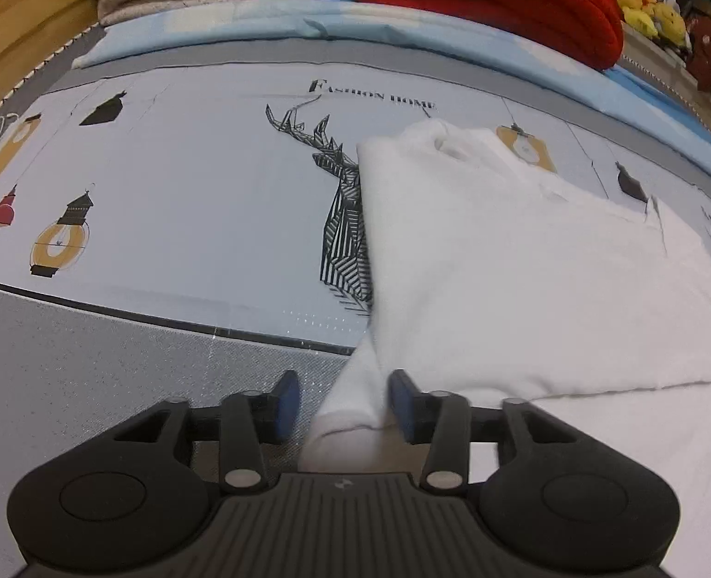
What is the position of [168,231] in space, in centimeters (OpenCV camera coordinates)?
(-12.3, -3.9, 20.0)

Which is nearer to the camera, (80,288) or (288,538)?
(288,538)

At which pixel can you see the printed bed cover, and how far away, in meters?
(170,195), 0.215 meters

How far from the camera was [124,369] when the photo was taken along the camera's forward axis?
0.155m

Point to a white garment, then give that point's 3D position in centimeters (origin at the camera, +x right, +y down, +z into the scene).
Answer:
(493, 273), at (8.5, -0.9, 20.1)

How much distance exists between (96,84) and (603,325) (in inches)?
24.33

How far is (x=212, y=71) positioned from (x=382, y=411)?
385mm

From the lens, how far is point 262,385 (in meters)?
0.162

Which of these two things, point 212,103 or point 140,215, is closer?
point 140,215

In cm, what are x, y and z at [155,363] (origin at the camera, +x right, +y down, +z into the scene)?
(-10.8, 4.0, 16.0)

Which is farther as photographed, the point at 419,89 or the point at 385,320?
the point at 419,89

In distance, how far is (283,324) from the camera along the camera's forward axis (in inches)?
7.05

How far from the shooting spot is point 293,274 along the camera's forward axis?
0.194m

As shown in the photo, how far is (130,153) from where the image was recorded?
23.5 centimetres

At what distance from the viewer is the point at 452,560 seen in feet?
0.128

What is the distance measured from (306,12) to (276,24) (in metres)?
0.056

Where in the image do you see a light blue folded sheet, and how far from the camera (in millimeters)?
(216,37), 356 millimeters

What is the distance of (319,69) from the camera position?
319 mm

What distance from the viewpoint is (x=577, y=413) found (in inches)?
6.36

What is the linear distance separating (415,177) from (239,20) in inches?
16.20
